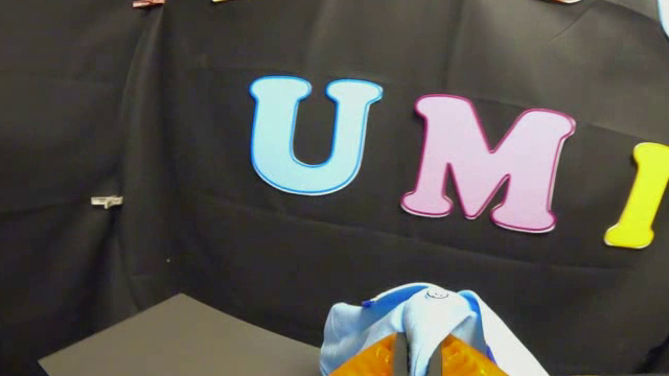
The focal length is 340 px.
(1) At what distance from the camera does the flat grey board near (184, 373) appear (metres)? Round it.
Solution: 0.38 m.
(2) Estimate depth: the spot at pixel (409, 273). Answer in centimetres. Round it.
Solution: 74 cm.
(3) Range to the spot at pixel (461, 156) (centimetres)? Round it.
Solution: 66 cm.
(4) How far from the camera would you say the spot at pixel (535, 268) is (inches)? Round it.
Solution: 25 in.
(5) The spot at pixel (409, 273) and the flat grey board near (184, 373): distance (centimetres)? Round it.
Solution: 55 cm.
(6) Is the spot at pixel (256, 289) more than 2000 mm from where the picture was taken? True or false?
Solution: False.
